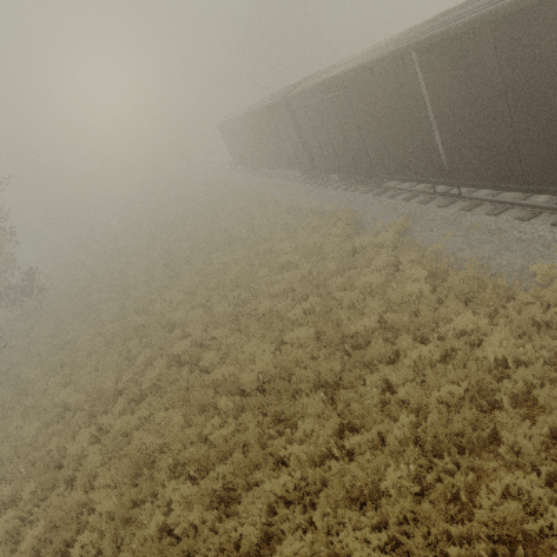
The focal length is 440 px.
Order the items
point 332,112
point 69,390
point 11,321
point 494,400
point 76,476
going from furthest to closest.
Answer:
point 11,321 → point 332,112 → point 69,390 → point 76,476 → point 494,400

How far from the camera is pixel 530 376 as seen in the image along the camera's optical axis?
293 inches

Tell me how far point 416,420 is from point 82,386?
11.3 metres

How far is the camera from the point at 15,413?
47.0ft

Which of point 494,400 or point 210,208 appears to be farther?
point 210,208

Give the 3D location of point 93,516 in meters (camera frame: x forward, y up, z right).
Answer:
(8.23, -4.67, -3.64)

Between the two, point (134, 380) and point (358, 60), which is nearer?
point (134, 380)

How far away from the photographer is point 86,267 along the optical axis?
34.1 meters

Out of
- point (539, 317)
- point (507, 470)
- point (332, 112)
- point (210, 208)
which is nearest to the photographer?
point (507, 470)

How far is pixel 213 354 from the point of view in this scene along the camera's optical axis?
12454mm

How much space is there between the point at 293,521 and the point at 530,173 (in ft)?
27.5

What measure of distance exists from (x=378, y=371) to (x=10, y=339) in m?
23.6

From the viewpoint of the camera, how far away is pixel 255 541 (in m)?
6.67

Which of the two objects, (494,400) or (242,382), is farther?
(242,382)

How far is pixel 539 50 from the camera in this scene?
8269 mm

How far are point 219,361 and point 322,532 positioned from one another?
6659 mm

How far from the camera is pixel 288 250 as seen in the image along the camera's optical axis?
17.9 meters

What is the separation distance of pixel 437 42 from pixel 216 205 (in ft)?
83.2

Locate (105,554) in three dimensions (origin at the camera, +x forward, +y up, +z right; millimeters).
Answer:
(7548, -4980, -3120)

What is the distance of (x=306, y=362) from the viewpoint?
10.1 metres

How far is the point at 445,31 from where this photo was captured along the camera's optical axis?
31.9ft

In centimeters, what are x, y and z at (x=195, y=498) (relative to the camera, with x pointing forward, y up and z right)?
(752, -386, -147)
